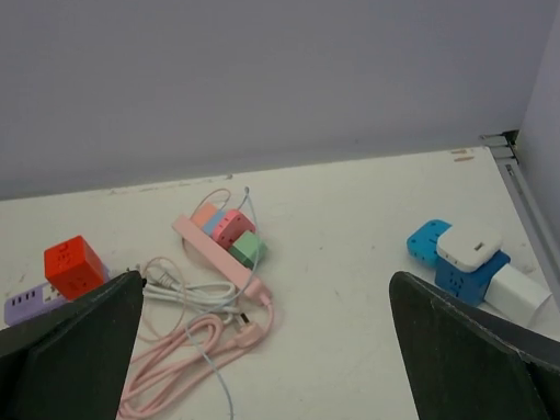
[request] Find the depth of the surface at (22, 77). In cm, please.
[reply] About 69.5 cm.
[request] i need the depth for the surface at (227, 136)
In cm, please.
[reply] Depth: 77.1 cm.
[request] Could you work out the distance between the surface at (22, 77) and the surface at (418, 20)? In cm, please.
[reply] I get 61.9 cm.
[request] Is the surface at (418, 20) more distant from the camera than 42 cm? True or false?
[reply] true
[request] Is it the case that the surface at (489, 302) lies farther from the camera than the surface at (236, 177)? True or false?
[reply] false
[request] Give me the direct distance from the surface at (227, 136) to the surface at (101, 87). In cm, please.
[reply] Just about 22.1 cm.
